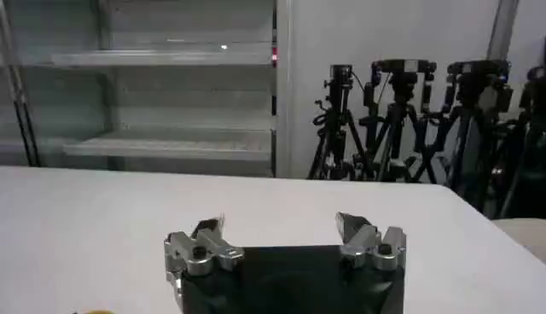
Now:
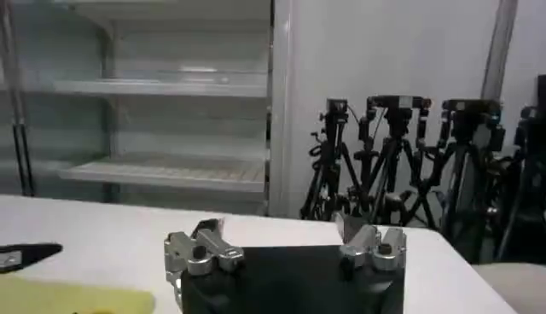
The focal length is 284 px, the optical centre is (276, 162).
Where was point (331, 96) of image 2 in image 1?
[335, 63]
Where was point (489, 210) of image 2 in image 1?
[493, 171]
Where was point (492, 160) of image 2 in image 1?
[498, 123]
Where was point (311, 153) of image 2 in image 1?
[316, 122]
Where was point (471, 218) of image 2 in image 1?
[475, 180]
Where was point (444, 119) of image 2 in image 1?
[449, 84]
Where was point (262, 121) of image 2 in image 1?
[266, 92]
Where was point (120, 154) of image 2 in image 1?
[123, 128]
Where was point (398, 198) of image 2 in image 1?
[403, 164]
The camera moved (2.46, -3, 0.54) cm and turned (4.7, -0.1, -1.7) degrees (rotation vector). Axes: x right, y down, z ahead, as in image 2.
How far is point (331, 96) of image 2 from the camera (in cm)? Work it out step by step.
In image 1: (335, 63)
Lens distortion: small
Without the rotation = (335, 63) rotated by (-4.7, 0.1, 1.7) degrees = (337, 90)
Disparity in x = 337 - 331 = 6 px, too small to triangulate
Depth by eye ≈ 152.1 cm
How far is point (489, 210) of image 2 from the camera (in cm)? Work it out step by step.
In image 1: (493, 171)
Lens distortion: small
Without the rotation = (493, 171) rotated by (-4.7, 0.1, 1.7) degrees = (495, 201)
Disparity in y = 201 - 210 = -9 px, too small to triangulate
Depth by eye ≈ 99.7 cm
